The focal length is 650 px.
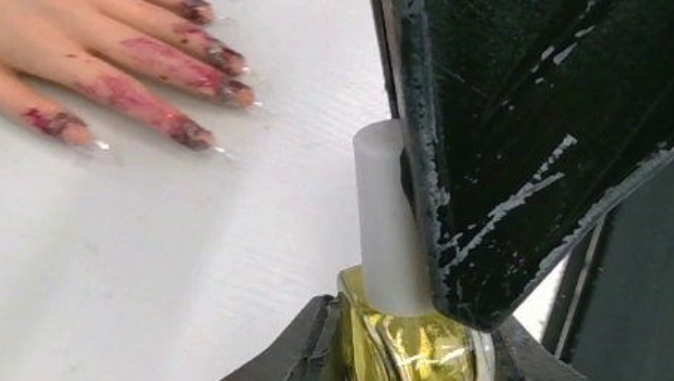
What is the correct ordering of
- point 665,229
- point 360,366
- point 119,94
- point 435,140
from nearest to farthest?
point 435,140, point 360,366, point 119,94, point 665,229

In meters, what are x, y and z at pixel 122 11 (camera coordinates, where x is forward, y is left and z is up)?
(0.327, 0.100, 0.084)

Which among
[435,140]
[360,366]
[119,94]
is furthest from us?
[119,94]

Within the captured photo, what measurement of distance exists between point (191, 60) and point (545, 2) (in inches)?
10.48

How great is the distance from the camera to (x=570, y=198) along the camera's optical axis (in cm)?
9.7

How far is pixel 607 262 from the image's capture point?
0.34 m

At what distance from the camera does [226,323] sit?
1.060 feet

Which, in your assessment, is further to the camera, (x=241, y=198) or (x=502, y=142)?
(x=241, y=198)

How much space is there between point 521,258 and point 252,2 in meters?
0.29

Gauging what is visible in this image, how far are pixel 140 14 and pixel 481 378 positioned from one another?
27.2cm

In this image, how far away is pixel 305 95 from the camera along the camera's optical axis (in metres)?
0.35

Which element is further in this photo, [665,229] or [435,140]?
[665,229]

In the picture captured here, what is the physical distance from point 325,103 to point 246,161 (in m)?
0.05

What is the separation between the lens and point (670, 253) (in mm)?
337

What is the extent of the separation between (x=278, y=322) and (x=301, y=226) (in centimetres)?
4.9

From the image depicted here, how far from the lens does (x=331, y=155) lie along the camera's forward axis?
0.34m

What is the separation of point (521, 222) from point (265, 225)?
0.802 ft

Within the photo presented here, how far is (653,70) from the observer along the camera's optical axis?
0.09 meters

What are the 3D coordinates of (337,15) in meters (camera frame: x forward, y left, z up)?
(0.359, -0.001, 0.094)

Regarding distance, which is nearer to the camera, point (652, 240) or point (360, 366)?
point (360, 366)

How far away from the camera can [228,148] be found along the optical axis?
34.2 centimetres

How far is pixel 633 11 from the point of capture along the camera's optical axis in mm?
83

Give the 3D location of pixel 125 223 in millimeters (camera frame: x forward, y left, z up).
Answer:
(332, 102, -17)
